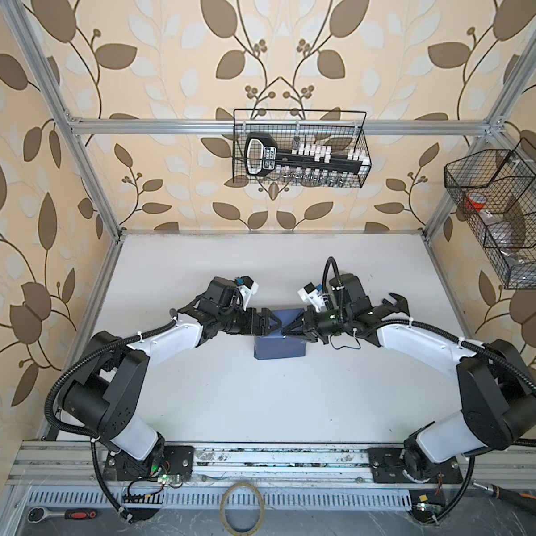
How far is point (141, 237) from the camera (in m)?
1.228
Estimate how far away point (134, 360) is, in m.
0.467
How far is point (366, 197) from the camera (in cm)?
113.7
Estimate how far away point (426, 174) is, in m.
1.062
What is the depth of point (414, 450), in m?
0.662
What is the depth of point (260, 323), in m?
0.786
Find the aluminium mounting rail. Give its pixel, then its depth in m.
(513, 465), 0.761 m
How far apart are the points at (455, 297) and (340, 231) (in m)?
0.445
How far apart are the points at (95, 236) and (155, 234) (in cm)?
20.5
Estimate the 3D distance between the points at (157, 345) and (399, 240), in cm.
99.6
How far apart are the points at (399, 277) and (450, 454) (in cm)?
60.9
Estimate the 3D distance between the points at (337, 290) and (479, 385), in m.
0.306
